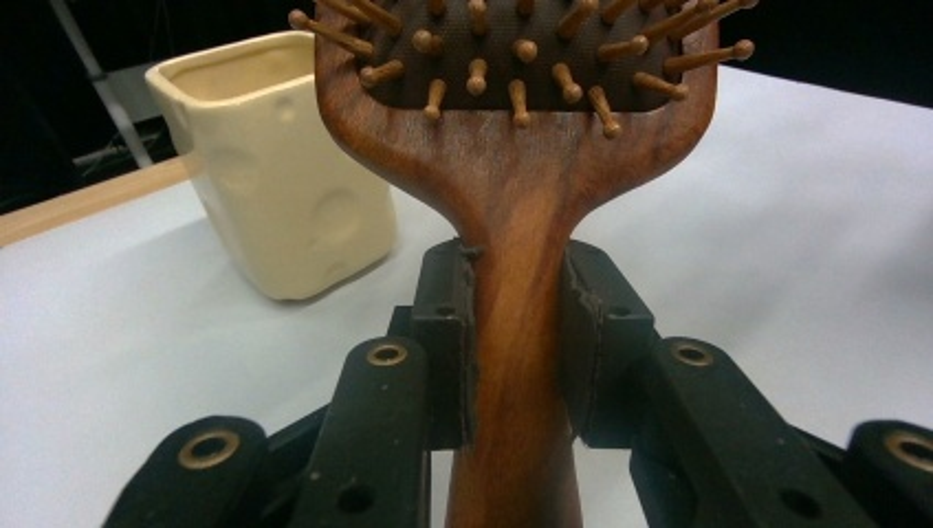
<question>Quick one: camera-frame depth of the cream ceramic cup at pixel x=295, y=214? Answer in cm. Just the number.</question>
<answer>21.8</answer>
